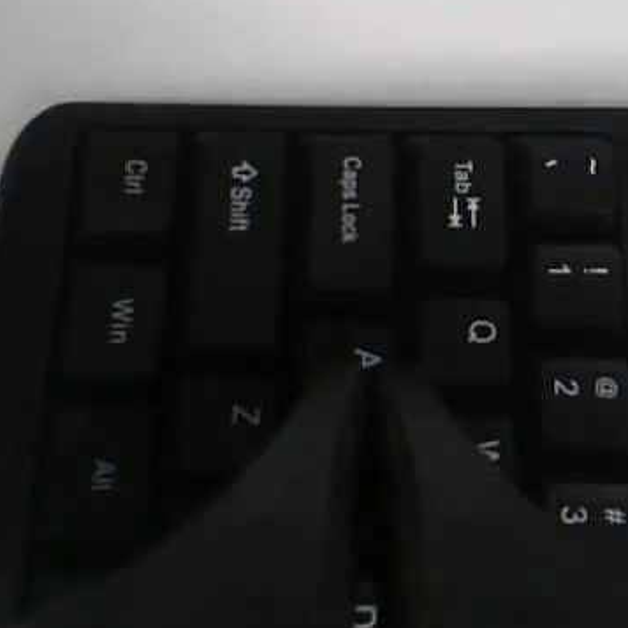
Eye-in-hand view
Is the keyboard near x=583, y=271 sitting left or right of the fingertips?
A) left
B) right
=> B) right
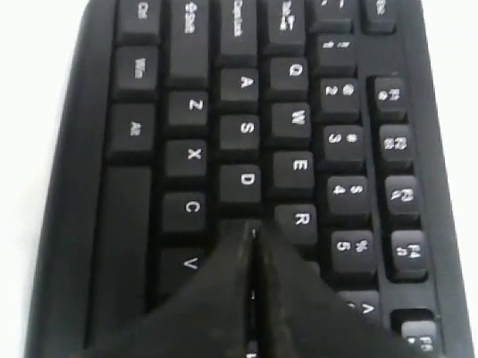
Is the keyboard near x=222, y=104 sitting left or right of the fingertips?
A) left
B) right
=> A) left
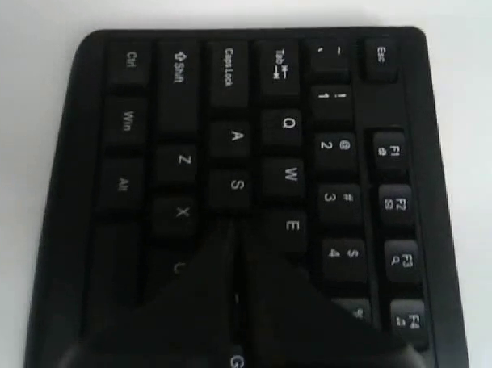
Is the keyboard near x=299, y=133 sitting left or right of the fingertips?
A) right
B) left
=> A) right
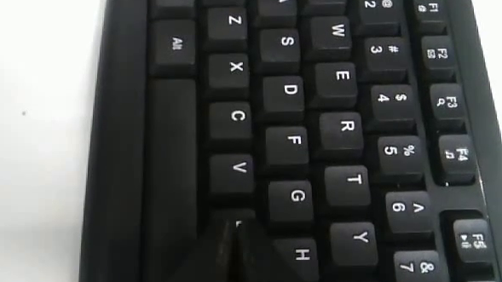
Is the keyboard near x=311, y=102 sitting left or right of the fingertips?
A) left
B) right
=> B) right
